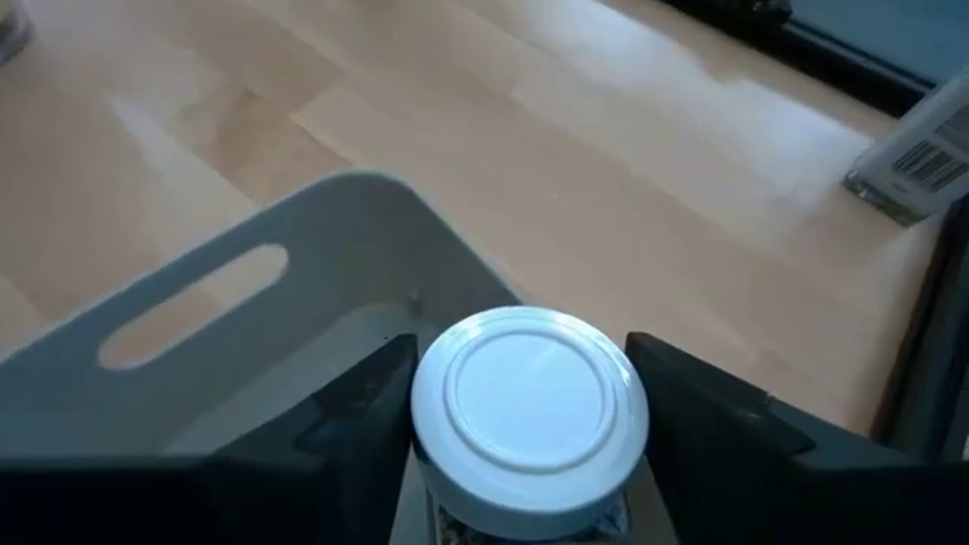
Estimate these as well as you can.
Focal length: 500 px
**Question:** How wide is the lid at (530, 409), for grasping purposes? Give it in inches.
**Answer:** 1.6 inches wide.

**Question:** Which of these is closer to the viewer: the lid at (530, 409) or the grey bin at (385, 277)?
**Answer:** Closer: the lid

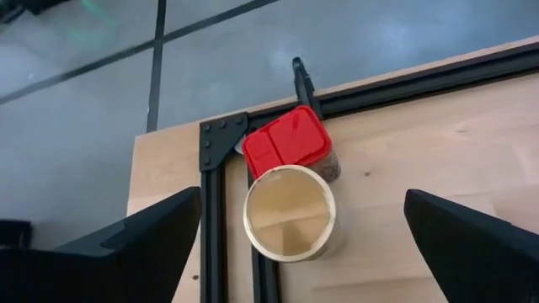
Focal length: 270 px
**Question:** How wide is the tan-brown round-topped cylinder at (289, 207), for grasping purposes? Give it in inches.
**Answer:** 2.3 inches wide.

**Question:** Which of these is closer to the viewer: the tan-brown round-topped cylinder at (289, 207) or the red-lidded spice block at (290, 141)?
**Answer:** Closer: the tan-brown round-topped cylinder

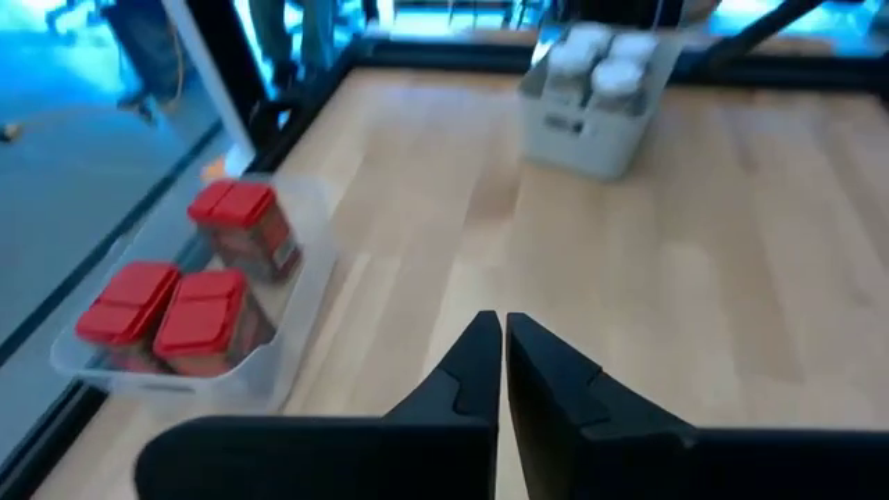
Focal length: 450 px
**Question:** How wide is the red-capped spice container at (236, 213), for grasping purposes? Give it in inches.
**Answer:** 4.0 inches wide.

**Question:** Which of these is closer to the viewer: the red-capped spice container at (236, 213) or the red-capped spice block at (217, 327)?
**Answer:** Closer: the red-capped spice block

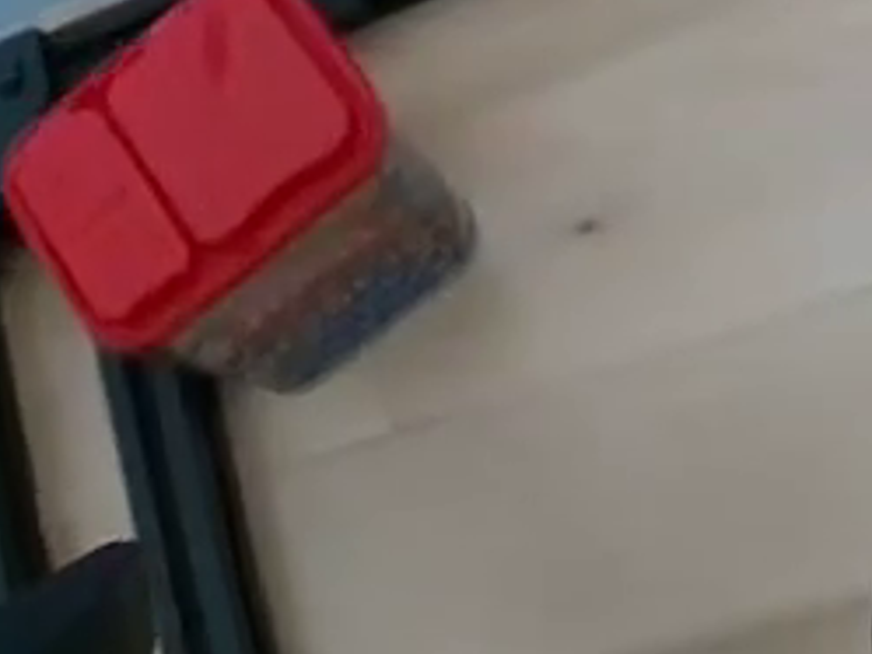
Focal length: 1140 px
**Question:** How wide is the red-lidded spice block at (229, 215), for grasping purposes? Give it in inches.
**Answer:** 2.5 inches wide.

